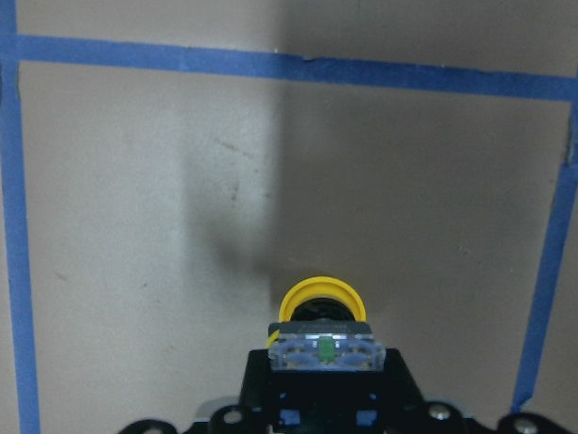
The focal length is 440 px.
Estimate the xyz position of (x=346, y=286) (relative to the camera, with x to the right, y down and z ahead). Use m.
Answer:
(0.026, 0.031, 0.194)

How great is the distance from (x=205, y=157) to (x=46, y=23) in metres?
0.09

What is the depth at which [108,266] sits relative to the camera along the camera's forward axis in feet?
0.67

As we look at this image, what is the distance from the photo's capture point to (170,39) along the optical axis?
0.18 metres

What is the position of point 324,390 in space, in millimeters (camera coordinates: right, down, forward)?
(11, 54, 136)

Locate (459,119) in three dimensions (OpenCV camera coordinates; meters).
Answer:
(0.076, -0.043, 0.194)

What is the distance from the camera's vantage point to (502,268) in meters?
0.21

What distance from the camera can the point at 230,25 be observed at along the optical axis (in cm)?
18.4

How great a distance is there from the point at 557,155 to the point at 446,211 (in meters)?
0.06

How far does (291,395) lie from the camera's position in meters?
0.14

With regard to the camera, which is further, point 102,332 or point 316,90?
point 102,332

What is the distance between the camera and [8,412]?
218 mm

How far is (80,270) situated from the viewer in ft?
0.67

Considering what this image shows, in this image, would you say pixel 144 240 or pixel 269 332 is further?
pixel 144 240

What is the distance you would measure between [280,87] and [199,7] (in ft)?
0.15

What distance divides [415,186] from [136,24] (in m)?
0.14

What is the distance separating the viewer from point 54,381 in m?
0.21

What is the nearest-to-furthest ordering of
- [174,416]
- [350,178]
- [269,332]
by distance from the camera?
[269,332] < [350,178] < [174,416]

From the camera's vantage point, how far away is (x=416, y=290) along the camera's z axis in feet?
0.69

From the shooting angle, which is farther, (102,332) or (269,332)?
(102,332)

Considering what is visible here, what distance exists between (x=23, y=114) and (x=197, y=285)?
0.11 metres

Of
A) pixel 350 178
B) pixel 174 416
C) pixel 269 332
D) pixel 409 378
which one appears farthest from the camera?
pixel 174 416
